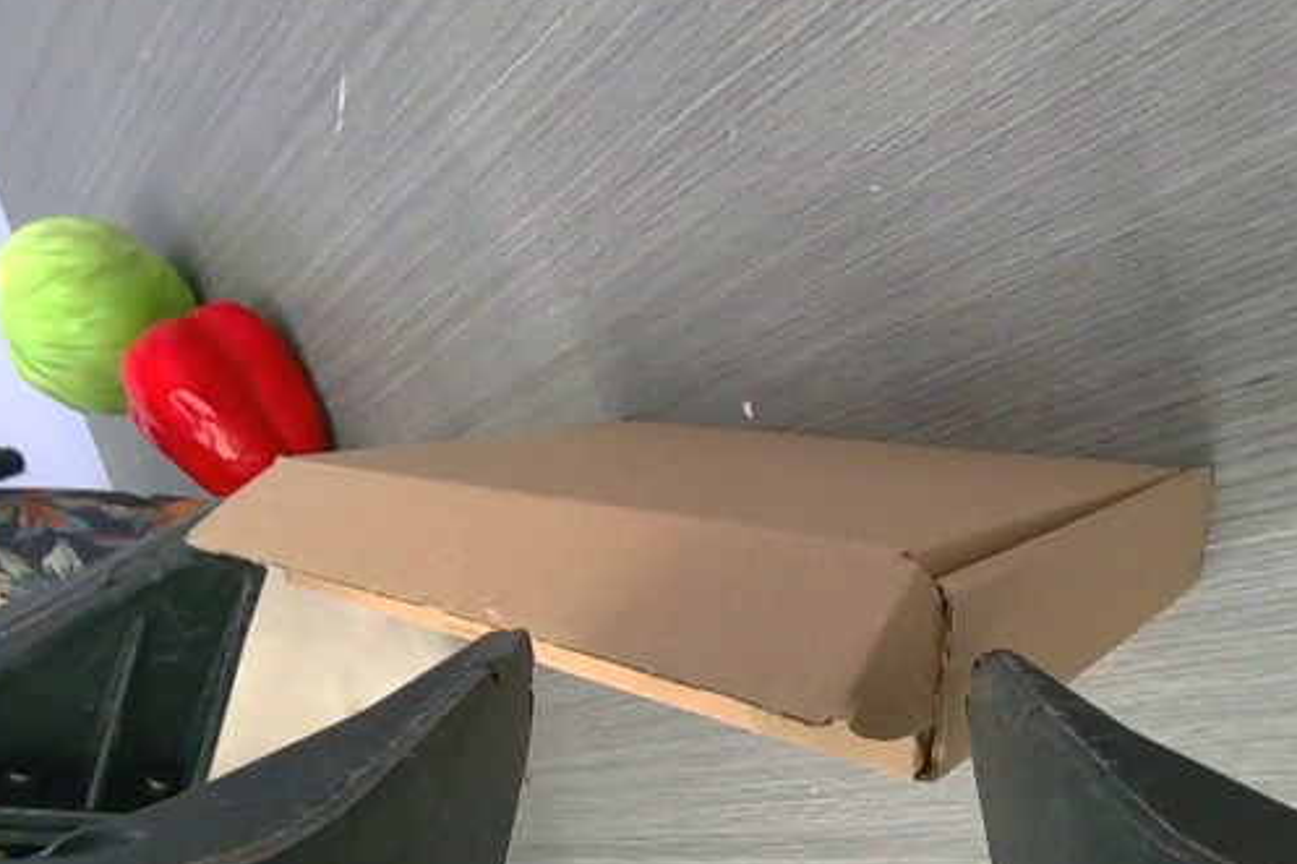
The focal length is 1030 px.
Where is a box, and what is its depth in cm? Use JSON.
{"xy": [805, 588], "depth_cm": 15.7}
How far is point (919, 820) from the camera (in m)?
0.333
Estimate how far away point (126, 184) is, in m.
0.568
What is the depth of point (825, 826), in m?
0.361
